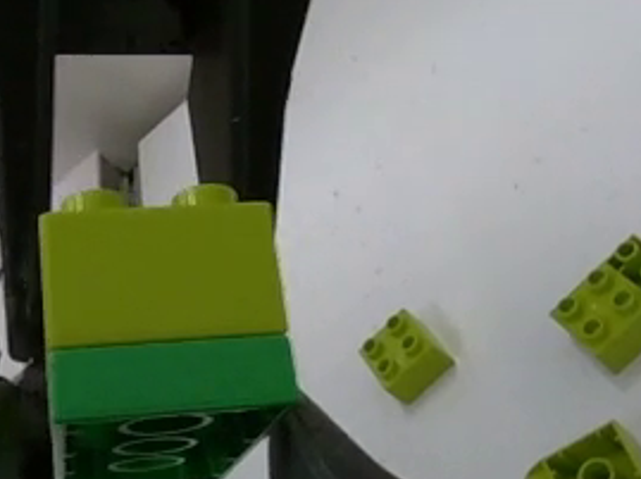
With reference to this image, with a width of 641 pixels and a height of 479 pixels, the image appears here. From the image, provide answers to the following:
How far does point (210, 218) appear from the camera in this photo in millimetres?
126

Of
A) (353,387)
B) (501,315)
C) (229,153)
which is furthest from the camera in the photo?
(353,387)

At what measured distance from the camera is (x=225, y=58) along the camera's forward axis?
16.4cm

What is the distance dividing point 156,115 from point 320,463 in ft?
2.35

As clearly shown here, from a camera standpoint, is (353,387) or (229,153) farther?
(353,387)

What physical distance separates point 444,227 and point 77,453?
386 mm

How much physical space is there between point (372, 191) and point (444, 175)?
0.05m

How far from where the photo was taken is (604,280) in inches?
15.70

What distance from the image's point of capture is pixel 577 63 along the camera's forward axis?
50.7 cm

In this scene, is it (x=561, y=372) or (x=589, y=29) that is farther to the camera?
(x=589, y=29)

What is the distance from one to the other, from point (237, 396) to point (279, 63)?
6.5 cm

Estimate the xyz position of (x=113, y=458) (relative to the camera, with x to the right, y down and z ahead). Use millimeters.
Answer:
(-32, 34, 139)

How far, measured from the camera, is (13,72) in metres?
0.15

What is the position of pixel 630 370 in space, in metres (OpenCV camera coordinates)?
(0.123, 0.053, 0.397)

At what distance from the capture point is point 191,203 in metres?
0.13

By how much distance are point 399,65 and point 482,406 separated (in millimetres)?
255

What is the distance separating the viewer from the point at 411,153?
0.56 m

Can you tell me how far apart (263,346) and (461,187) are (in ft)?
1.32

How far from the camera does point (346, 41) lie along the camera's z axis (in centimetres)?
66.0

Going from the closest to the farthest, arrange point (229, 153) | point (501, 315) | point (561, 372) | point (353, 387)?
point (229, 153) → point (561, 372) → point (501, 315) → point (353, 387)

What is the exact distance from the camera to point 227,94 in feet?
0.53

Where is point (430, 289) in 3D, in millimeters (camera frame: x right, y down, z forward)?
(54, 26, 490)

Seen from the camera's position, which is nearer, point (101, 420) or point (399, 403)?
point (101, 420)
